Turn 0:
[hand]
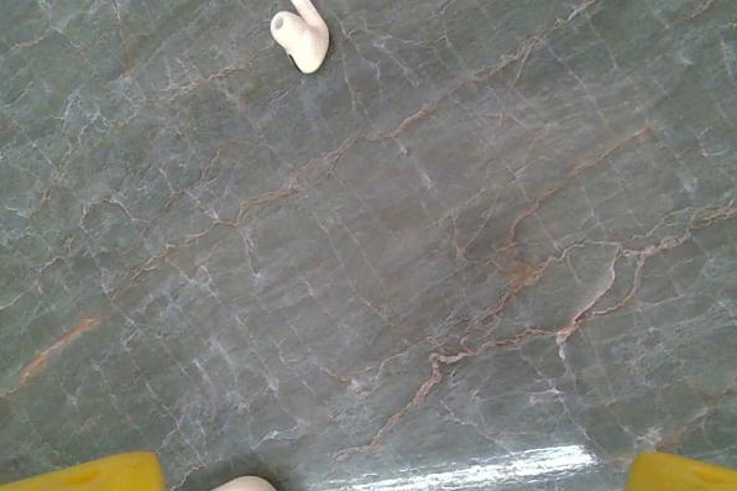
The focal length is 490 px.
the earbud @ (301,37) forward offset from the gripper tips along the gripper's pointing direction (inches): 5.0
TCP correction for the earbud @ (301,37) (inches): 1.3 left, 3.1 up
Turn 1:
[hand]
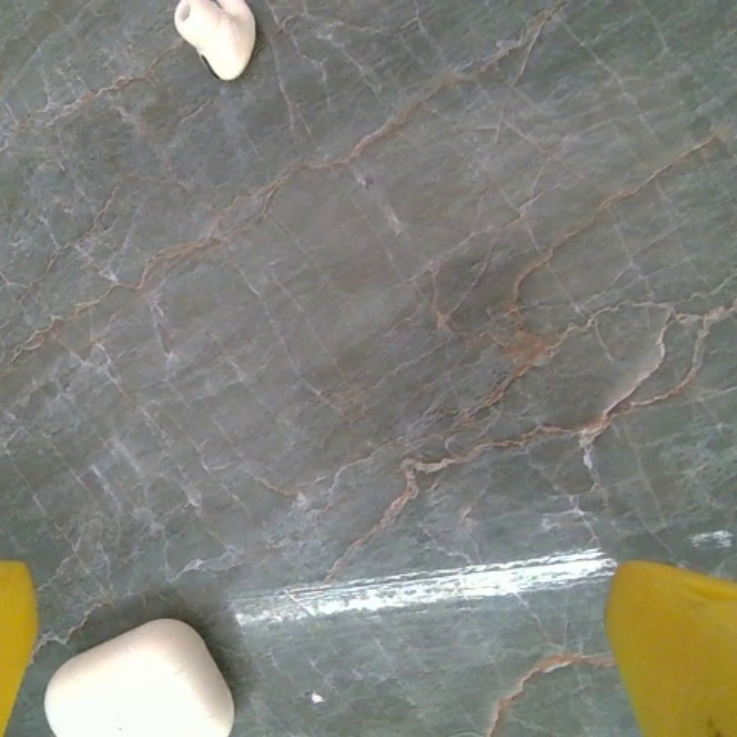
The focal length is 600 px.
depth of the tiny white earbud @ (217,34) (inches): 6.2
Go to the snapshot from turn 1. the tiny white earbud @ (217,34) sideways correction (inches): 1.1 left
